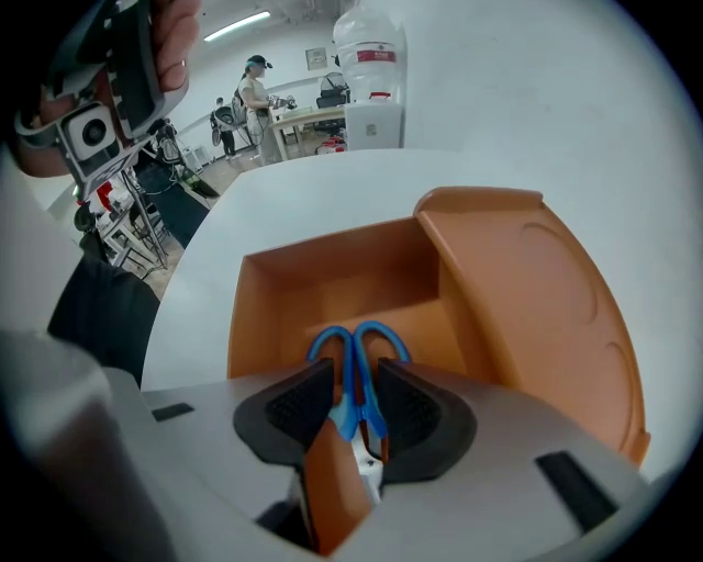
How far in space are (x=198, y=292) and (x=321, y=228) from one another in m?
0.169

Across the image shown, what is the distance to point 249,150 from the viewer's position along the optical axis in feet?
8.805

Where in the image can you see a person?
(255, 93)

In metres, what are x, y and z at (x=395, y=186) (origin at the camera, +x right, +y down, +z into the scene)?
(0.066, -0.142, 0.235)

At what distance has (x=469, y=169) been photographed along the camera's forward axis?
0.886 feet

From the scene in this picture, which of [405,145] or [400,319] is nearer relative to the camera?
[400,319]

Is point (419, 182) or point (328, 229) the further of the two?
point (419, 182)

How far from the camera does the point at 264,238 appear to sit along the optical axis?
0.193 meters

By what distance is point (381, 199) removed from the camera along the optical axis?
216mm

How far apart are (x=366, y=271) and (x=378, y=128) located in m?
0.921

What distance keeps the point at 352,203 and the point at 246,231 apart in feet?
0.498

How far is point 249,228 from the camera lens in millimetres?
207

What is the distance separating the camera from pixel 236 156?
8.738ft

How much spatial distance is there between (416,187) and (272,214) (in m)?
0.220

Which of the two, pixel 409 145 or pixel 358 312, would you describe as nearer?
pixel 358 312

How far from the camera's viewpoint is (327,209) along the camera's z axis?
0.212 m

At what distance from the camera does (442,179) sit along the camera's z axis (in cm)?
24.4

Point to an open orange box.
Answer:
(331,274)

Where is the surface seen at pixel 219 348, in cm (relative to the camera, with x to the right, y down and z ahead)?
(-12.1, 6.4, 12.0)

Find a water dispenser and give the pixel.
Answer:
[367,66]
